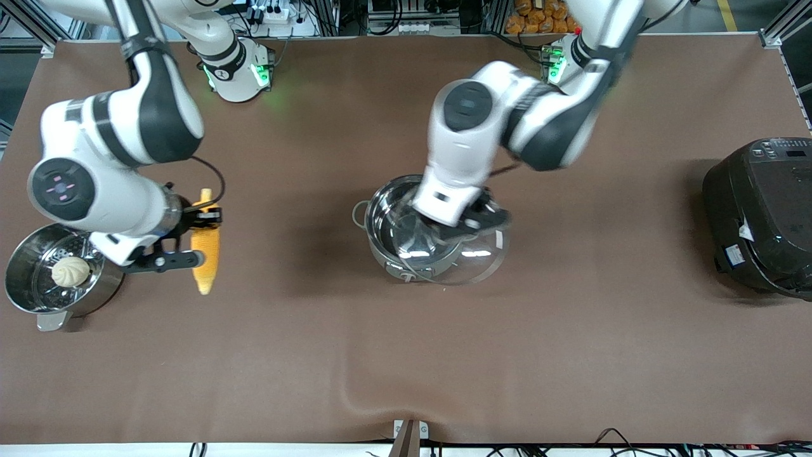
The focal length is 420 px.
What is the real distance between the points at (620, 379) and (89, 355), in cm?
128.6
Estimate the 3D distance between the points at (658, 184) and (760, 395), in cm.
55.6
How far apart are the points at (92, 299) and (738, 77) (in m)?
1.927
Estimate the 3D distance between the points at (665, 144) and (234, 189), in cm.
124.3
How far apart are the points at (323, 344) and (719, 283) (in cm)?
101.0
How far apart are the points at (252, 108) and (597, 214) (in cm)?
104.6
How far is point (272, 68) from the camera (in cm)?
131.7
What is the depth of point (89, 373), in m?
1.014
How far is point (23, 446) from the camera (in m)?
0.966
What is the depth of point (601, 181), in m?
1.165
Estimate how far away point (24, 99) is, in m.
1.294
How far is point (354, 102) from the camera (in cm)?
127.3
